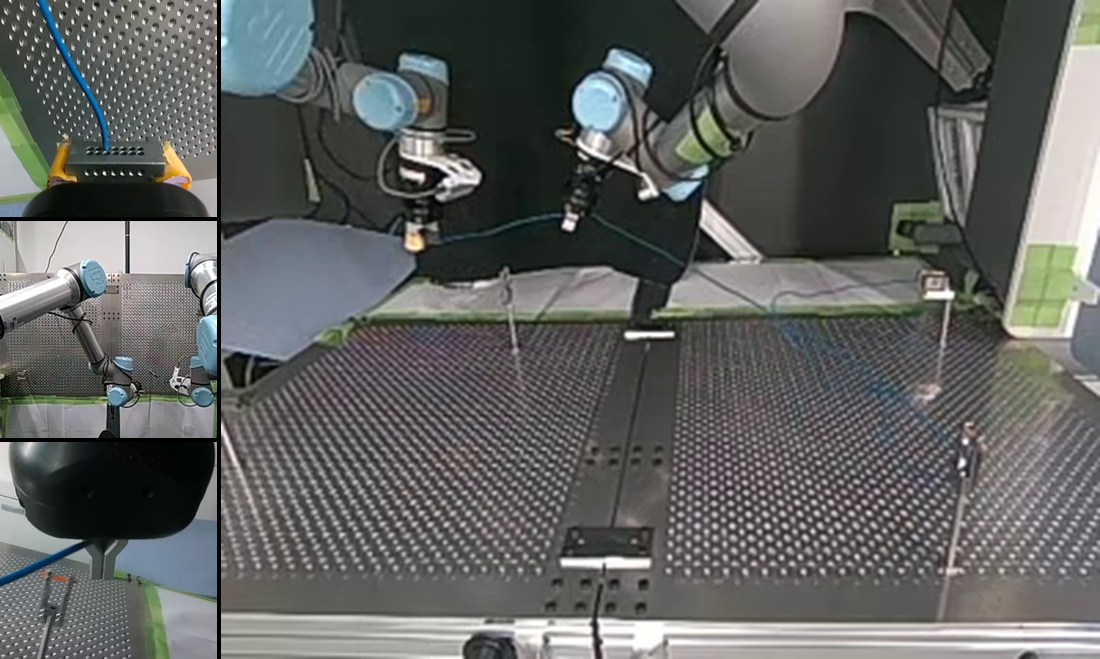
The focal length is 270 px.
> In this image, which is closer: the point at (169, 605) or the point at (197, 550)?
The point at (169, 605)
> In this image, which is closer: the point at (71, 630) or the point at (209, 523)?
The point at (71, 630)
> In this image, which is closer: the point at (216, 481) or the point at (189, 608)?
The point at (189, 608)
> If you measured straight from the point at (169, 605) to the point at (47, 612) with a ruler, what would you get? Give it in mm.
About 438 millimeters
> What's the z-distance of the point at (47, 612) from the camera? Give it in mm.
About 299 millimeters
> What's the spatial distance between the point at (209, 523) and the point at (197, 550)? Give it in mm.
About 237 millimeters
> Could you tell me how far apart the point at (216, 481) and the point at (189, 608) really are? Give it in mm.
About 838 millimeters
